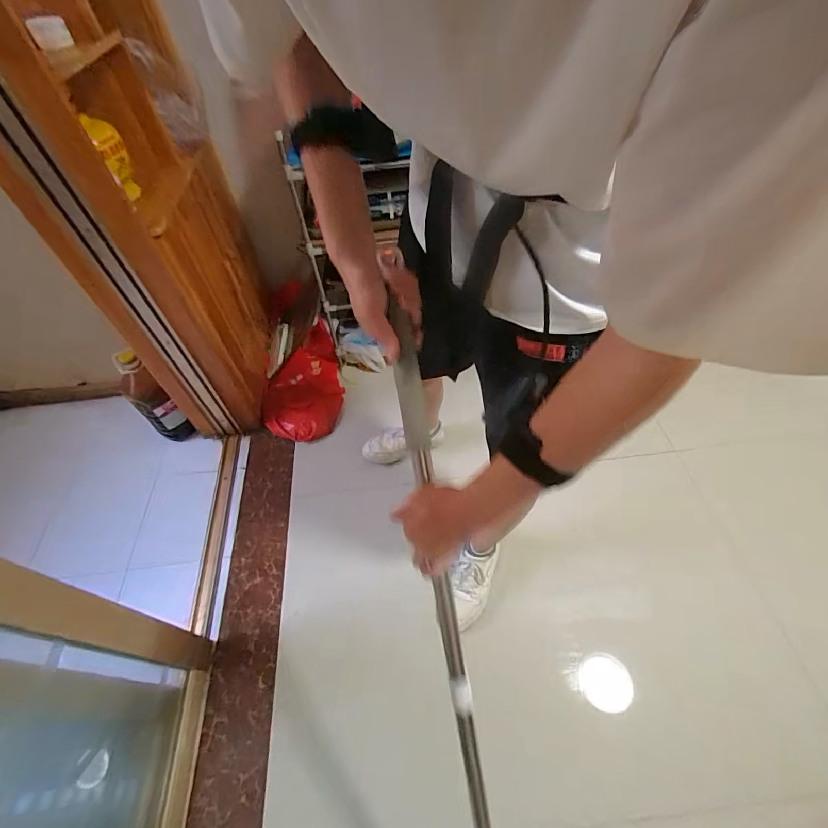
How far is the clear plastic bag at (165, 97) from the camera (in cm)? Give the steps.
Edges: (134, 37), (187, 148)
True span ≈ 28.9 cm
Apparent span = sqrt((187 - 134)^2 + (148 - 37)^2) = 123 px
Focal length ≈ 410 px
Depth = focal length * true span / apparent span = 410 * 28.9 / 123 = 96.3 cm
